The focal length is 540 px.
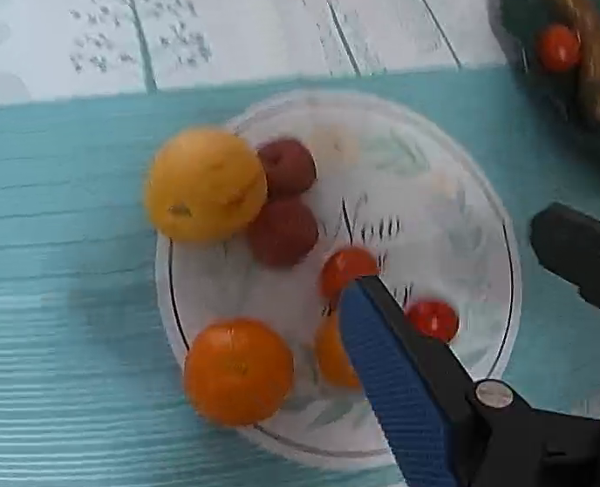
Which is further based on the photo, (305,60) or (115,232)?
(305,60)

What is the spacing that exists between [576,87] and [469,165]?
0.396 feet

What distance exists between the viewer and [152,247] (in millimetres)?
253

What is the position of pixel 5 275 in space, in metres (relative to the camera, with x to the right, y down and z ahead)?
(-0.138, 0.020, 0.228)

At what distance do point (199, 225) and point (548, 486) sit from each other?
17.8 centimetres

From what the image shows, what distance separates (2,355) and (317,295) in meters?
0.152

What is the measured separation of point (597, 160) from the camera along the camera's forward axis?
1.135 ft

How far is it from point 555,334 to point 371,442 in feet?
0.421

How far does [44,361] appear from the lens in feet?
0.727

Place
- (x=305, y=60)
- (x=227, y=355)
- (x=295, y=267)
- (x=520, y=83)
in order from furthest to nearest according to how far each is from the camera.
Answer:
(x=520, y=83) → (x=305, y=60) → (x=295, y=267) → (x=227, y=355)

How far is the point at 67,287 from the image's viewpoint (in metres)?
0.235

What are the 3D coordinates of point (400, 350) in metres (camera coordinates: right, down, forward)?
(0.019, 0.020, 0.097)

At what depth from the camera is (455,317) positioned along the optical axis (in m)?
0.257

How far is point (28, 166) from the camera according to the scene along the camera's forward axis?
0.818 ft

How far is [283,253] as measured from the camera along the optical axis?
24.8 centimetres

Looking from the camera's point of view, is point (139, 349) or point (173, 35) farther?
point (173, 35)

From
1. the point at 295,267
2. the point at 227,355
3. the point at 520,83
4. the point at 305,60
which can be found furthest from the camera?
the point at 520,83

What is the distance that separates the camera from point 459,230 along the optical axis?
0.297 m

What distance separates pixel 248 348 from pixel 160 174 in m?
0.082

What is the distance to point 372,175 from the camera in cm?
29.6

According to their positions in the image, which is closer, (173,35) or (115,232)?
(115,232)

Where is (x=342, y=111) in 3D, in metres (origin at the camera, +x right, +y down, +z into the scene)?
(0.026, -0.075, 0.307)

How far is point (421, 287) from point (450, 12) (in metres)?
0.210
